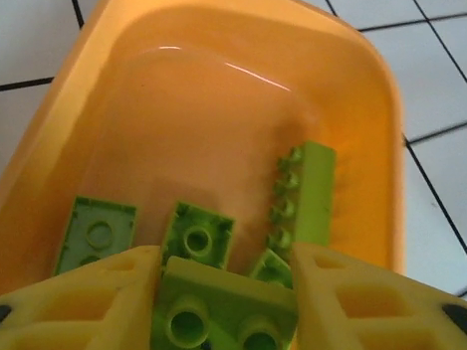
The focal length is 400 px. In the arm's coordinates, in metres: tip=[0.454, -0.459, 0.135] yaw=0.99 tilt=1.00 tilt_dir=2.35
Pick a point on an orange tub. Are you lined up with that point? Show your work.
Orange tub: pixel (199, 71)
Spot straight below the gripper: (220, 263)
Error right in the image ≈ 0.023 m, ignoring height (the point only appears left of the landing spot because of the viewpoint)
Error up in the image ≈ 0.135 m
Image right, in the arm's axes = (cos(yaw), sin(yaw)) = (cos(0.99), sin(0.99)) = (0.549, 0.836)
Image up, in the arm's axes = (-sin(yaw), cos(yaw)) = (-0.836, 0.549)
Move = error right × image right + error up × image up = 0.023 × (0.549, 0.836) + 0.135 × (-0.836, 0.549) = (-0.100, 0.093) m
Target = tip + move = (0.454, -0.459) + (-0.100, 0.093) = (0.354, -0.366) m
Length of the move = √((-0.100)² + 0.093²) = 0.137 m
Lined up (within 0.02 m)? 0.137 ≥ 0.02, so no
